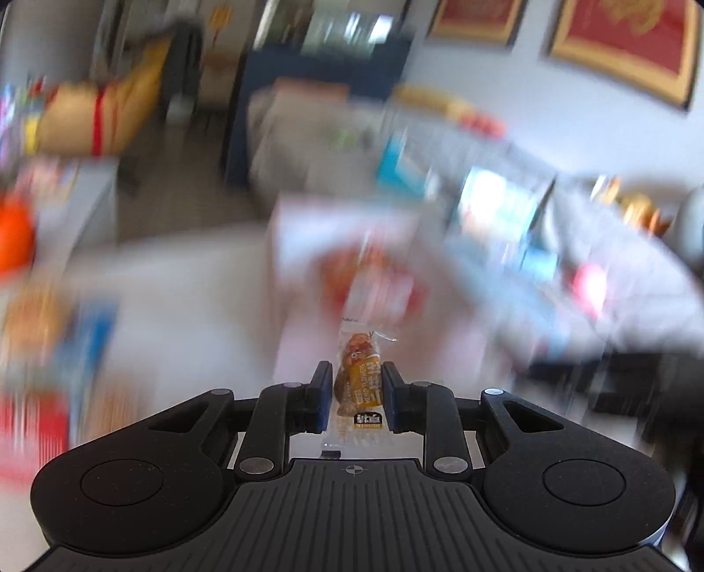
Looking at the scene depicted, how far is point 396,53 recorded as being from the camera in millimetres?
1745

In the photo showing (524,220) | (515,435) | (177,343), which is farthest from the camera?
(524,220)

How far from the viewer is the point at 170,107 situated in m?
3.028

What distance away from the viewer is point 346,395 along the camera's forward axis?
130mm

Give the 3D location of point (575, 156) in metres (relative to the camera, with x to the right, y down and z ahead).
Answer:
(0.888, -0.537, 1.017)

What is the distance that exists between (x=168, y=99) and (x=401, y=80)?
1412 millimetres

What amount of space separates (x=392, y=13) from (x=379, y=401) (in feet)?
8.695

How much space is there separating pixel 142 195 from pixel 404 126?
145.8 cm

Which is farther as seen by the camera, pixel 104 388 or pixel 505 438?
pixel 104 388

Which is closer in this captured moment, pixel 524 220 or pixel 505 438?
pixel 505 438

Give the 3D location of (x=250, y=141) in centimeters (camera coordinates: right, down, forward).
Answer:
(-56.8, -82.4, 163.4)

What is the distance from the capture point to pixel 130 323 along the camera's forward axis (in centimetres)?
24.6

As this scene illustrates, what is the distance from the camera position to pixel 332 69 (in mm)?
1549

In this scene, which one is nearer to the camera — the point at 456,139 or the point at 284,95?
the point at 456,139

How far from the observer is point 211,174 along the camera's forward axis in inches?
76.56

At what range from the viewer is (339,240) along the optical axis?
1.329 feet

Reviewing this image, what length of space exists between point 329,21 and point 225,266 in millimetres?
2024

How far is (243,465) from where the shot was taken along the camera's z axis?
6.0 centimetres

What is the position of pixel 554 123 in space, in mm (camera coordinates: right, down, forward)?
(846, -701, 1065)

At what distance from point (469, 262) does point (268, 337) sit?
564 mm

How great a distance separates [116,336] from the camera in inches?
9.02

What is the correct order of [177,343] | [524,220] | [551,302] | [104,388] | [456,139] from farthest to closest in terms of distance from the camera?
[456,139]
[524,220]
[551,302]
[177,343]
[104,388]

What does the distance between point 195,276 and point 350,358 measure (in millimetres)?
248
